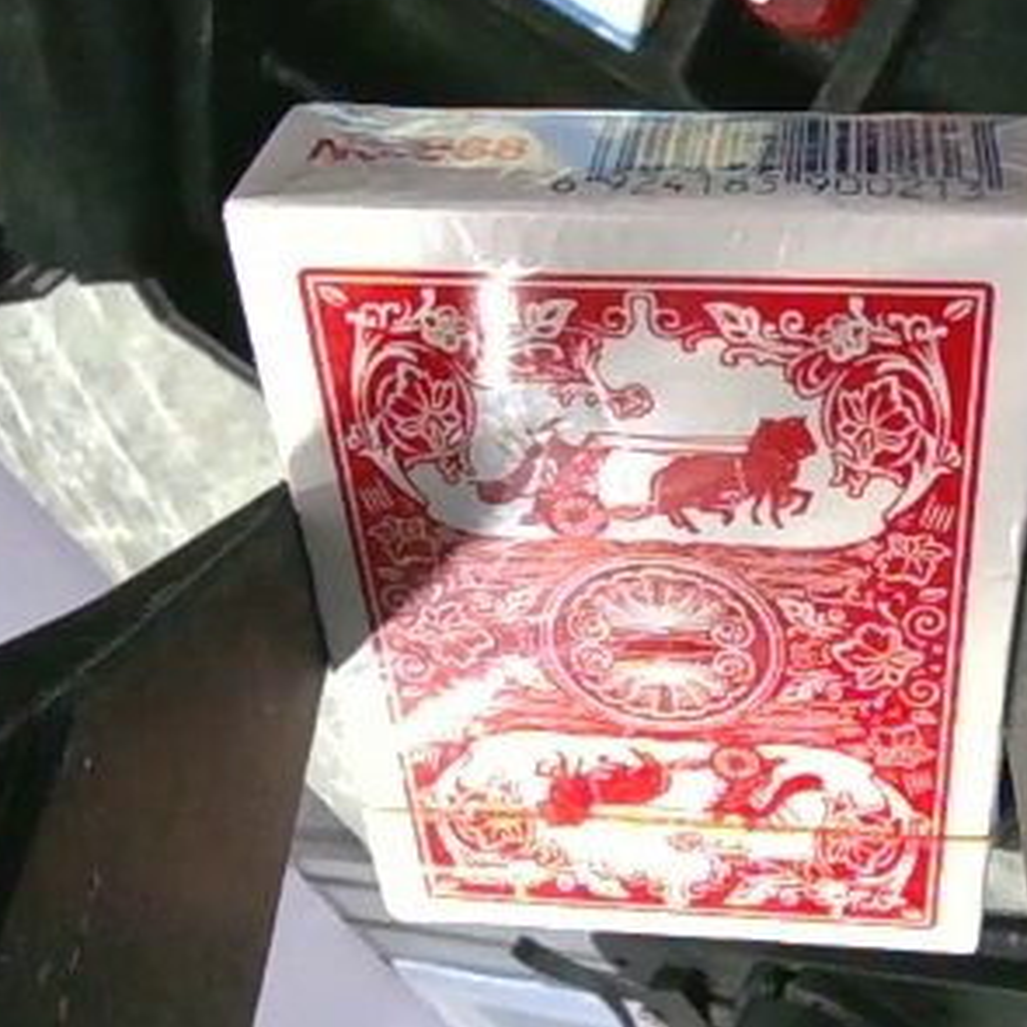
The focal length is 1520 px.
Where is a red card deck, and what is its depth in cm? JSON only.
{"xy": [649, 335], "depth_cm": 11.8}
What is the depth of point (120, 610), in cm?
10.7
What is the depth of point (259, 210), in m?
0.115
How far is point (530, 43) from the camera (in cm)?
26.5
